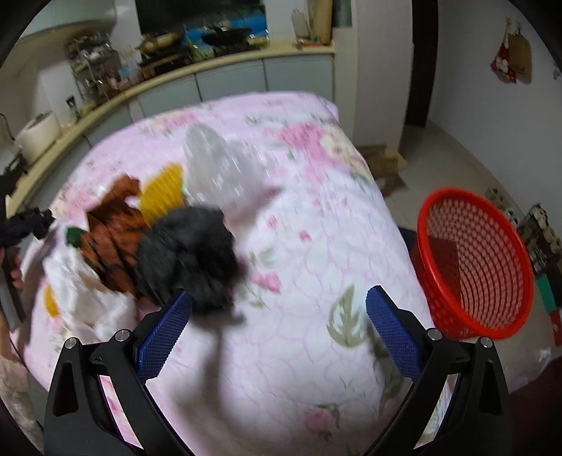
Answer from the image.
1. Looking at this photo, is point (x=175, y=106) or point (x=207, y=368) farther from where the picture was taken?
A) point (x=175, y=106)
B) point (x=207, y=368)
A
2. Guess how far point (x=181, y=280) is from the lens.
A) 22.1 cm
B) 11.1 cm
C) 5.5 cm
B
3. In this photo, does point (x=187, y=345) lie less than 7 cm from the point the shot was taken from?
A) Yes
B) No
B
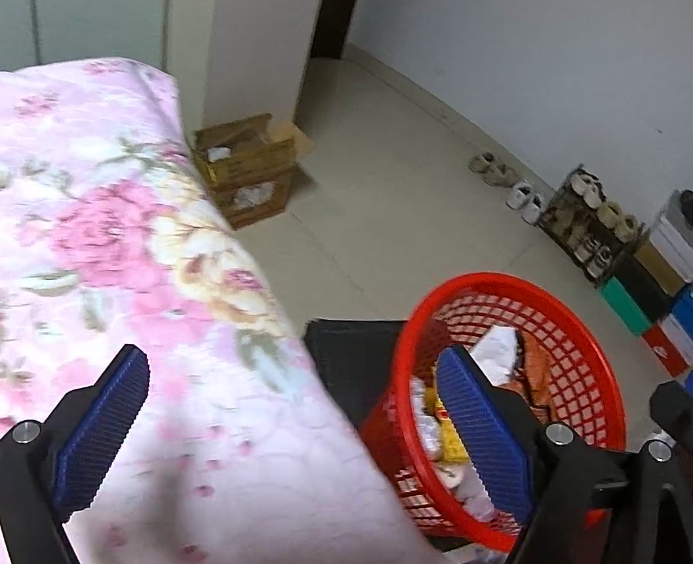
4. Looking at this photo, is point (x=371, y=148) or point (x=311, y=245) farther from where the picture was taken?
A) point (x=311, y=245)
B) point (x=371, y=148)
B
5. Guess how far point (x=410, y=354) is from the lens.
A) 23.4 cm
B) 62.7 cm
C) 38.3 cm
A
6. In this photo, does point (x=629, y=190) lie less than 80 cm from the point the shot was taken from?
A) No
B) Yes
A
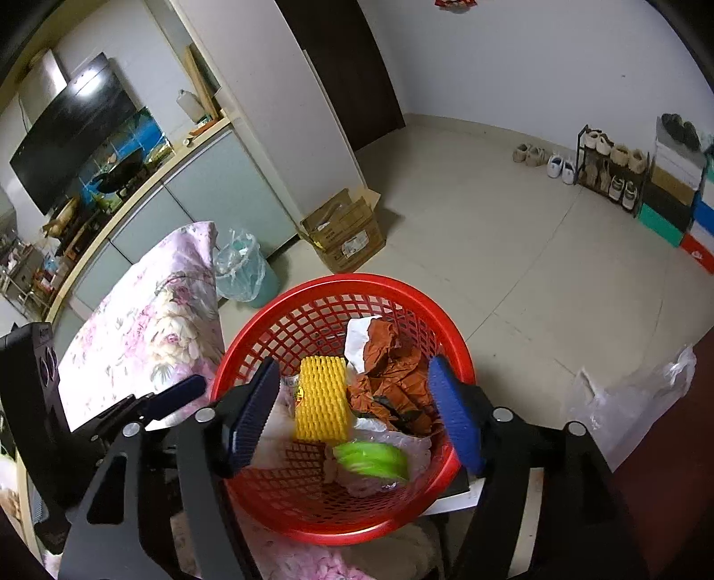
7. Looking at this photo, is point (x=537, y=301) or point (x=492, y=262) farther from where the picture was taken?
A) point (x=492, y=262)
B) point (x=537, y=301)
A
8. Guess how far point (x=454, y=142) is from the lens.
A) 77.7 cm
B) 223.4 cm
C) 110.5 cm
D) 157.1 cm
D
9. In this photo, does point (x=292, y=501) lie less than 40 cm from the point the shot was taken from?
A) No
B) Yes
B
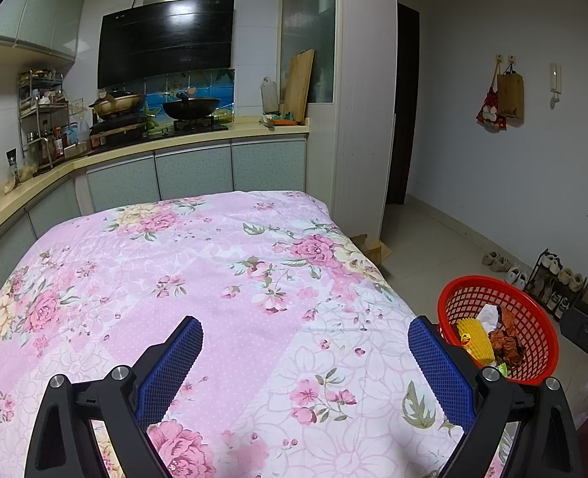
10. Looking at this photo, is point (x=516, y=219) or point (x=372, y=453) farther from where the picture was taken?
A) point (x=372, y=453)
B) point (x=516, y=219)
B
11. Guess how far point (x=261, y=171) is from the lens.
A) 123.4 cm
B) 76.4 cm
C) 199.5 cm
A
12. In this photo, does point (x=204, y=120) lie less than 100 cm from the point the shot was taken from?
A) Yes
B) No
B
